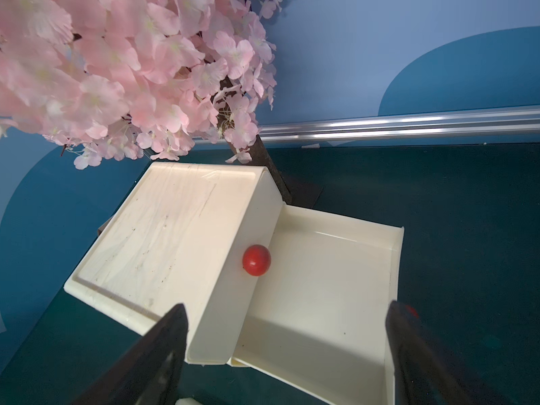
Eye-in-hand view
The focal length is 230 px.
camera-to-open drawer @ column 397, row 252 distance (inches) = 10.8
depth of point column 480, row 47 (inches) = 13.0
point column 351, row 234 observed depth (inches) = 13.2
